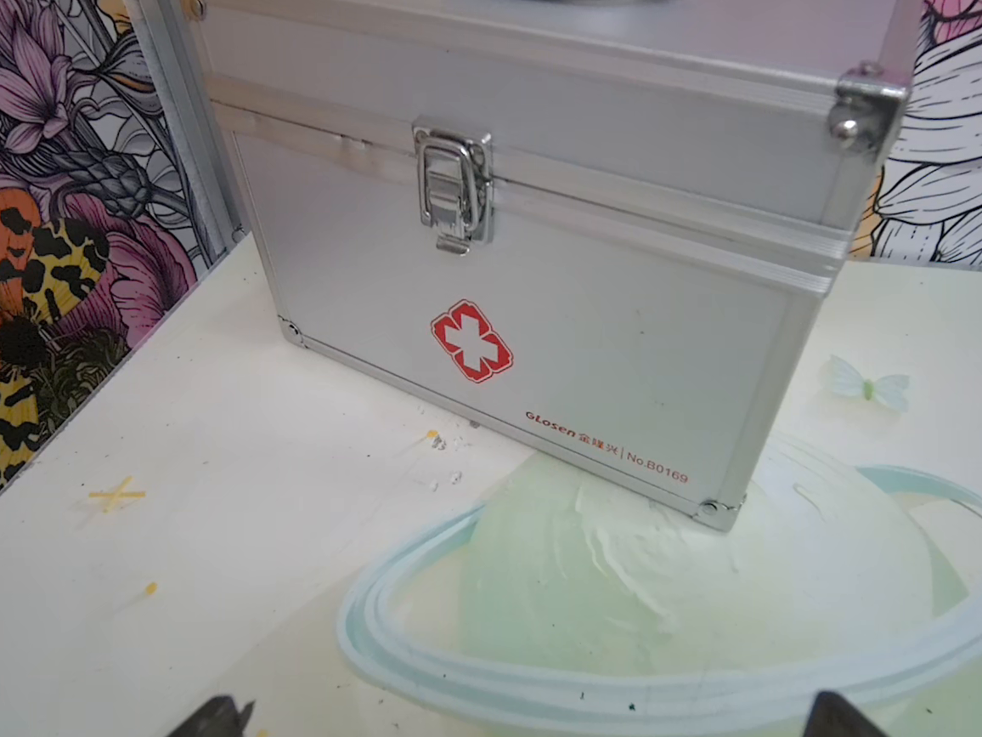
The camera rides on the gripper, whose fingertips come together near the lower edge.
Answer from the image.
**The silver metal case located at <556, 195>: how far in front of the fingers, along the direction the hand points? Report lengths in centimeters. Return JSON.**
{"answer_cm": 12.8}

